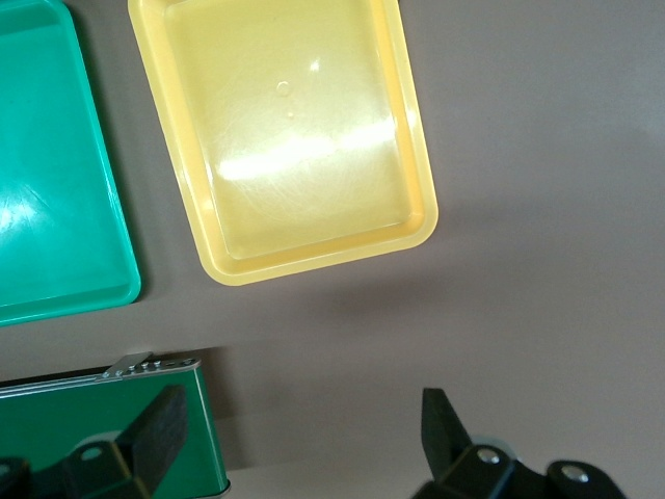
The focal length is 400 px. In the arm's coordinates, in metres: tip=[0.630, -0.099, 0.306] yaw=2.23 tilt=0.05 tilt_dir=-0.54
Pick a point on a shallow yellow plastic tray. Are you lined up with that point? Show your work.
Shallow yellow plastic tray: at (291, 146)
Spot straight below the gripper: (334, 267)
Gap right in the picture ~ -0.047 m
Gap up in the picture ~ 0.139 m
Picture right, in the arm's axes = (cos(yaw), sin(yaw)) = (cos(2.23), sin(2.23)) = (-0.612, 0.790)
Picture up, in the arm's axes = (-sin(yaw), cos(yaw)) = (-0.790, -0.612)
Move = gap right * picture right + gap up * picture up = -0.047 * (-0.612, 0.790) + 0.139 * (-0.790, -0.612) = (-0.081, -0.122) m
New position = tip + move = (0.630, -0.099) + (-0.081, -0.122) = (0.549, -0.221) m
Distance to move = sqrt((-0.081)**2 + (-0.122)**2) = 0.146 m
Lined up (within 0.02 m)? 0.146 >= 0.02, so no
